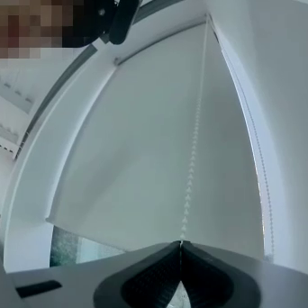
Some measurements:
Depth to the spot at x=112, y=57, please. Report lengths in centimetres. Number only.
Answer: 104.3
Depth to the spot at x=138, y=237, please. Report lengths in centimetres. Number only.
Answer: 23.2
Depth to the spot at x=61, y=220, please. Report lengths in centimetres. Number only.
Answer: 43.0
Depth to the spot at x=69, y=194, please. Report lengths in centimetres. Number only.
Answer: 46.5
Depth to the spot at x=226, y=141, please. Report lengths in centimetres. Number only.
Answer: 22.9
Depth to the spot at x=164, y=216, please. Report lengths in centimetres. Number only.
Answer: 22.1
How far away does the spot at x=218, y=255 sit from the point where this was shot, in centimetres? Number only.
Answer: 6.4
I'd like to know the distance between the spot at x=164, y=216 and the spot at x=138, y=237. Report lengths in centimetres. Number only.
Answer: 7.0
